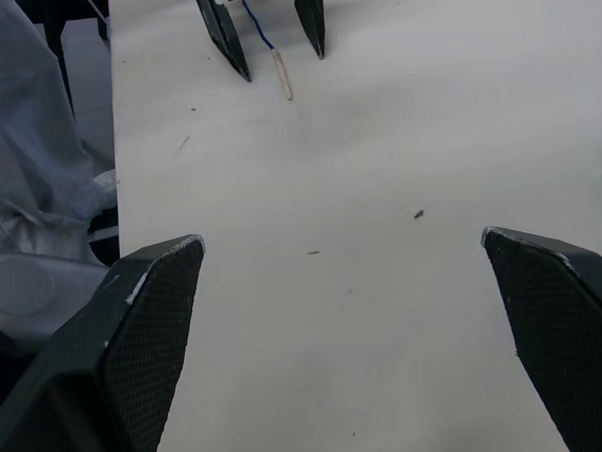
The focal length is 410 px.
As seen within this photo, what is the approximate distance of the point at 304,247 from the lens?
223 millimetres

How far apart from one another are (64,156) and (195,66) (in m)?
0.73

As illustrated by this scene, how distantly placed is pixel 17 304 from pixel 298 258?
28.9 cm

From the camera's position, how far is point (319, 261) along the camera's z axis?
21.7 centimetres

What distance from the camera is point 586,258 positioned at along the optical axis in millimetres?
72

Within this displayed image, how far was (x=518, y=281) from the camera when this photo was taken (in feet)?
0.29

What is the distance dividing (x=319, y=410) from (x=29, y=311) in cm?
32.7

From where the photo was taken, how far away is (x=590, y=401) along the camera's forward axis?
0.07 metres

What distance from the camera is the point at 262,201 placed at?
0.24 metres

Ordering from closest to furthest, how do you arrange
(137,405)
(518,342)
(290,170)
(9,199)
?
(137,405), (518,342), (290,170), (9,199)

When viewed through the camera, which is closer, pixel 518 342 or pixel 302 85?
pixel 518 342

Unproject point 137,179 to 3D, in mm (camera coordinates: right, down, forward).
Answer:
(-103, -30, 259)

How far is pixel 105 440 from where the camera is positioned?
0.197ft

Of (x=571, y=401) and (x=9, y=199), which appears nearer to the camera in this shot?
(x=571, y=401)

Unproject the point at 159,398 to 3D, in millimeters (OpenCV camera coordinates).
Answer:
(-25, 31, 75)

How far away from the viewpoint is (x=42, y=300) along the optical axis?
378 mm

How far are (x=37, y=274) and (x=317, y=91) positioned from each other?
30.8 centimetres

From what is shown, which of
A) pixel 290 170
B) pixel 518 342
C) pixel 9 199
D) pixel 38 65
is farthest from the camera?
pixel 38 65

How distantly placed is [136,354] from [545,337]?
0.243 ft

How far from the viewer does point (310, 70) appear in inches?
11.95

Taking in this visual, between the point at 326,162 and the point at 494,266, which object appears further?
the point at 326,162

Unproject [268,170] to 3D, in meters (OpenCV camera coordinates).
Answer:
(-0.020, -0.034, 0.256)
